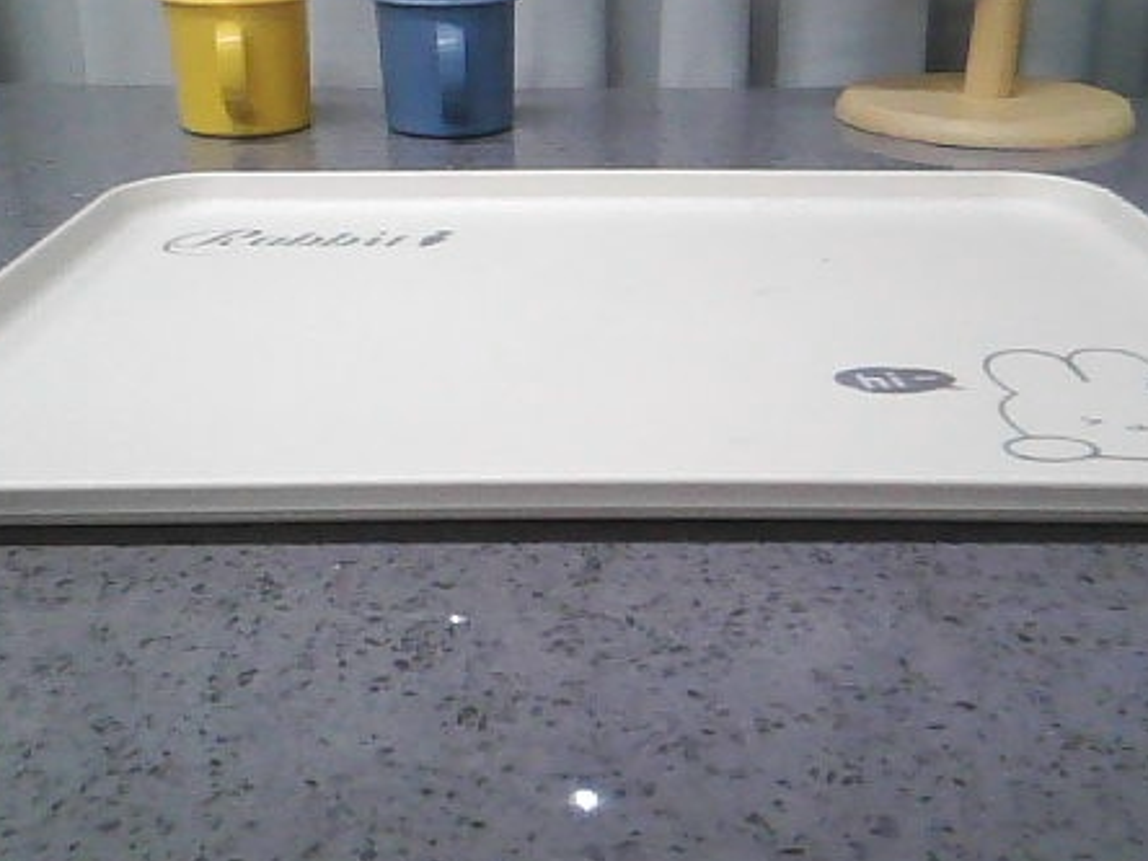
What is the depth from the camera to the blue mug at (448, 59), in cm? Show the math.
Edge pixels: (383, 59), (513, 59)
Actual size ≈ 6.4 cm
Apparent size = 513 − 383 = 130 px
Focal length ≈ 1270 px
Depth = focal length × actual size ÷ apparent size = 1270 × 6.4 ÷ 130 = 62.5 cm
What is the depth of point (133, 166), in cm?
79.0
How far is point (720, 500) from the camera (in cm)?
26.4
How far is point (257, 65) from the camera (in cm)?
62.0
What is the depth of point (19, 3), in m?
0.82
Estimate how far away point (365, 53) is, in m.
0.76
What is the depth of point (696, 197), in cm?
50.3
